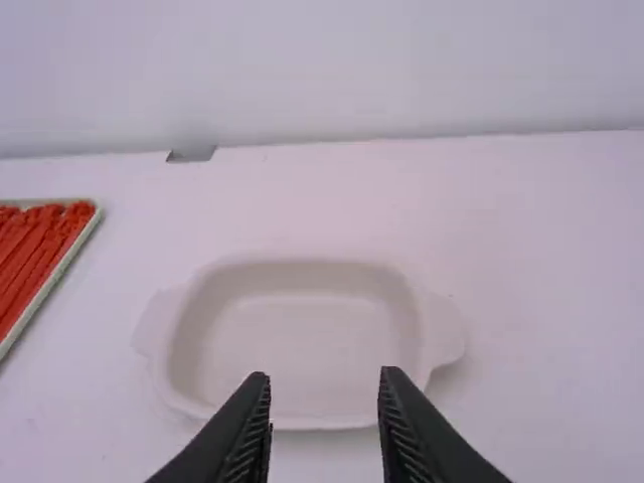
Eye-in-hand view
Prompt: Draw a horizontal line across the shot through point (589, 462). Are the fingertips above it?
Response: Yes.

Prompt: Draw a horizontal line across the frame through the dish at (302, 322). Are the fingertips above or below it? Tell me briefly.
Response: The fingertips appear below the dish at (302, 322) in the frame.

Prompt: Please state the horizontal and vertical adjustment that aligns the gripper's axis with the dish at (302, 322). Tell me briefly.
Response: You'd move 0.8 inches left and 5.2 inches down.

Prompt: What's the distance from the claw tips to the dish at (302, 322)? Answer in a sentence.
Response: The distance from the fingertips to the dish at (302, 322) is 9.6 inches.

